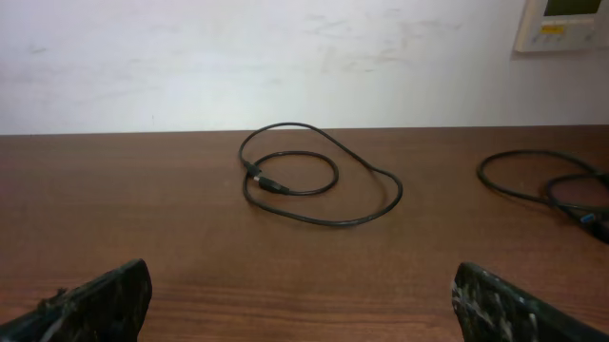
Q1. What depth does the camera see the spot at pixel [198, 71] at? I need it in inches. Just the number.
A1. 22.7

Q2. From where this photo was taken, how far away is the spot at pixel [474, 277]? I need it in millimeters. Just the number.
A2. 84

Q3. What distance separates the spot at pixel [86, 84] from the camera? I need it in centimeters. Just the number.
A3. 60.1

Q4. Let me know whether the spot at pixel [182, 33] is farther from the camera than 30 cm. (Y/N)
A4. Y

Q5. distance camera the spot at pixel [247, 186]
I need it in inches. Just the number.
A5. 17.8

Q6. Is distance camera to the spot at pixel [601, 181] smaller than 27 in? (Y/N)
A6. Y

